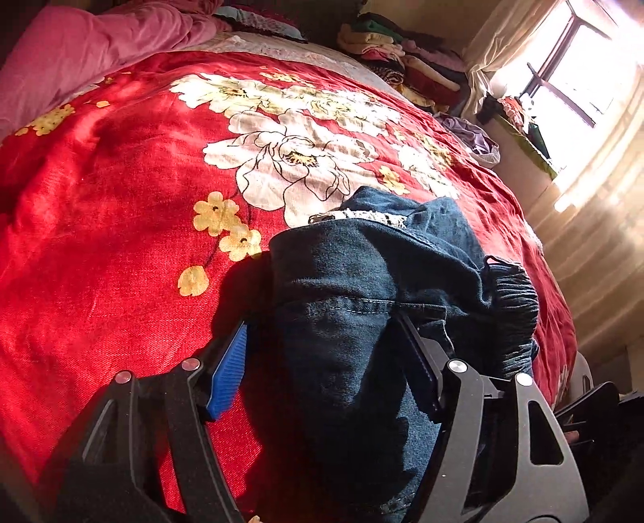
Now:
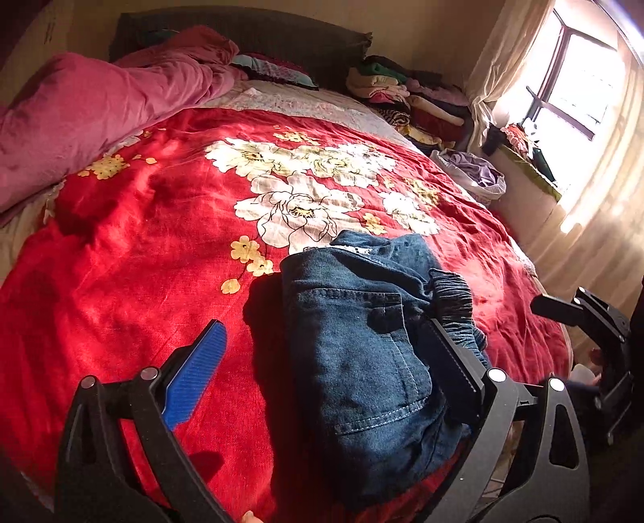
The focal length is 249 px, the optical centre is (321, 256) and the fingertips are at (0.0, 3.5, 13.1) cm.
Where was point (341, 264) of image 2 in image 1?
[373, 247]
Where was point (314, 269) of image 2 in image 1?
[331, 259]
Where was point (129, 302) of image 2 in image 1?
[47, 314]
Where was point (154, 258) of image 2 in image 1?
[82, 236]
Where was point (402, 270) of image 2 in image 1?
[455, 255]
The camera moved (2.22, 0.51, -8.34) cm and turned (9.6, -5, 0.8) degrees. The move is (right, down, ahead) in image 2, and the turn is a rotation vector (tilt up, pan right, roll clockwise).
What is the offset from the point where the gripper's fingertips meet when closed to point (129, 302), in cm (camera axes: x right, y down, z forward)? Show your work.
In image 1: (47, 314)
Lens distortion: too large to triangulate
Estimated depth ~ 14.8 cm
Right of the camera ~ -14.9 cm
Down from the camera ~ 3.6 cm
Offset = (right, down, depth) - fingertips = (-14.9, 3.6, 14.8) - (0.0, 3.5, 13.1) = (-14.9, 0.1, 1.7) cm
Is that point where the fingertips would close? no
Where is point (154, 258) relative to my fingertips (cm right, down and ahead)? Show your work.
In image 1: (82, 236)
Lens distortion: too large to triangulate
Estimated depth ~ 18.6 cm
Right of the camera ~ -14.9 cm
Down from the camera ~ 0.2 cm
Offset = (right, down, depth) - fingertips = (-14.9, 0.2, 18.6) - (0.0, 3.5, 13.1) = (-14.9, -3.3, 5.5) cm
Is that point where the fingertips would close? no
